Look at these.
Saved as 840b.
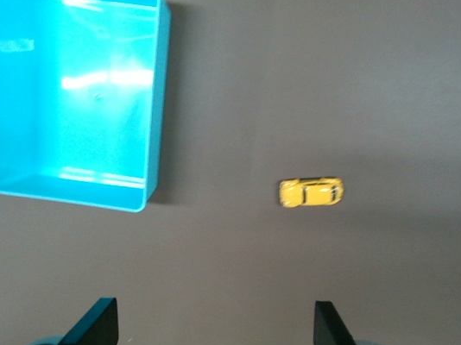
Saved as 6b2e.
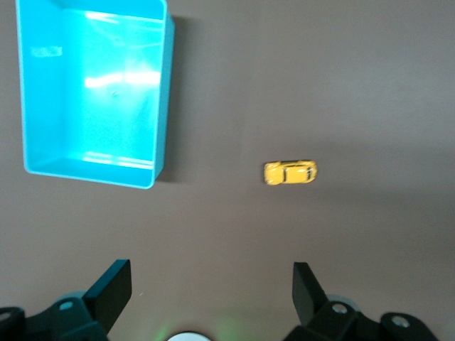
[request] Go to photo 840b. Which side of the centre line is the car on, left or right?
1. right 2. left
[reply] 1
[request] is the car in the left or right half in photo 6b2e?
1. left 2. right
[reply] 2
